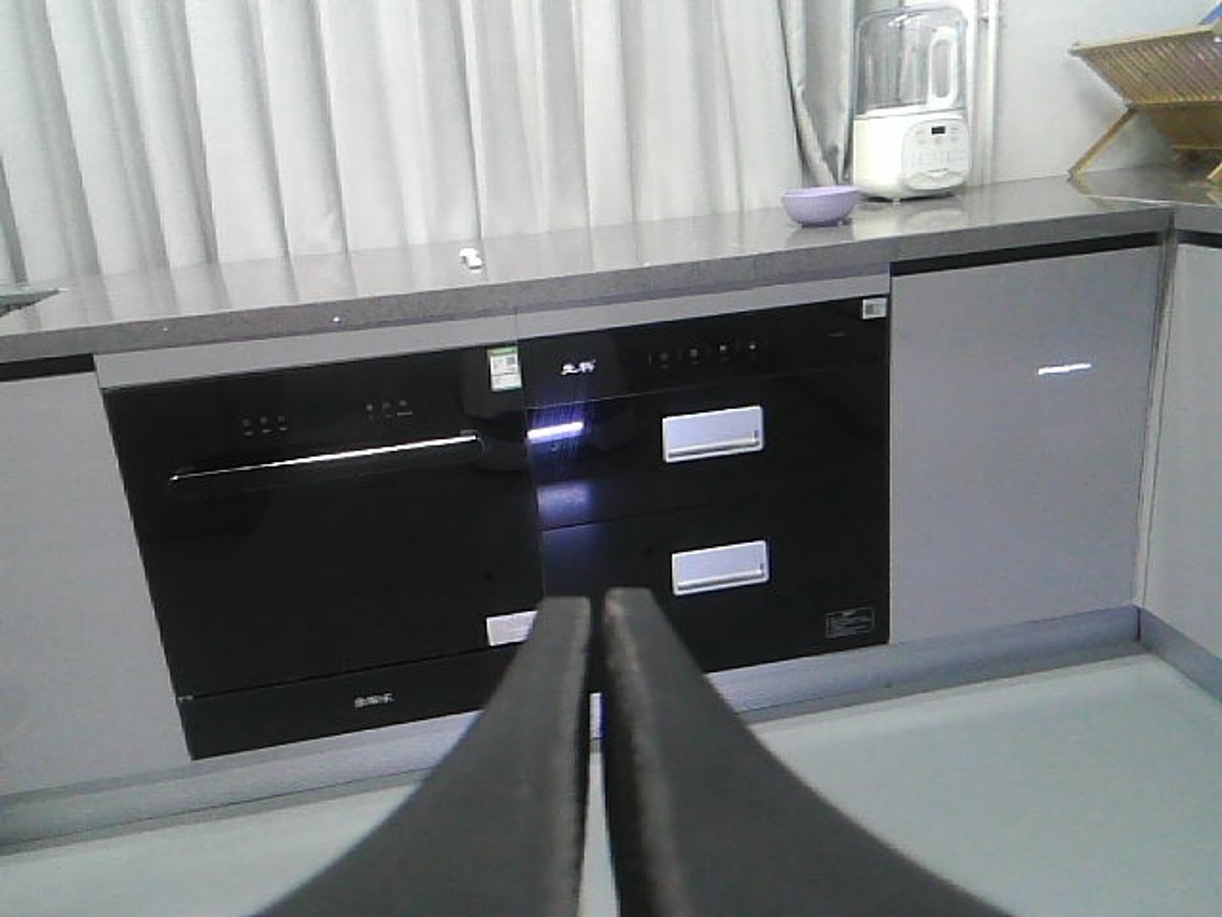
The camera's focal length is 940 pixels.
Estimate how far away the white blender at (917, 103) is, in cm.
200.1
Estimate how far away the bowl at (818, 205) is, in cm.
154.9
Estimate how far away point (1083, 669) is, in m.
1.735
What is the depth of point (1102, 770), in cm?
147.7
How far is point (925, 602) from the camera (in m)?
1.669
